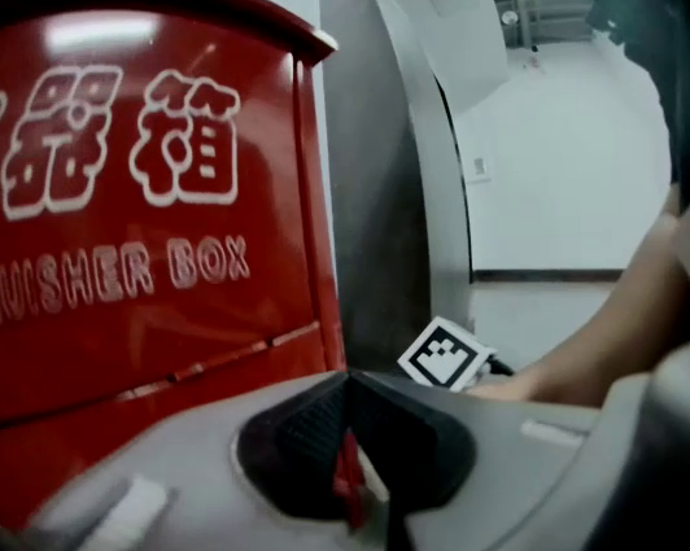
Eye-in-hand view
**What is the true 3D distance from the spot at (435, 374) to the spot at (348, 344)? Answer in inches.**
10.8 inches

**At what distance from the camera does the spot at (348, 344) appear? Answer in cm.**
43.4 centimeters

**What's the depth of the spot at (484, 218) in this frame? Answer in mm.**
2426 millimeters

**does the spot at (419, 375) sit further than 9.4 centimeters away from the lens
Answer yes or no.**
yes

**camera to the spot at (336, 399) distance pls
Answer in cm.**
9.4 centimeters

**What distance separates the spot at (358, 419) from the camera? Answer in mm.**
95 millimeters

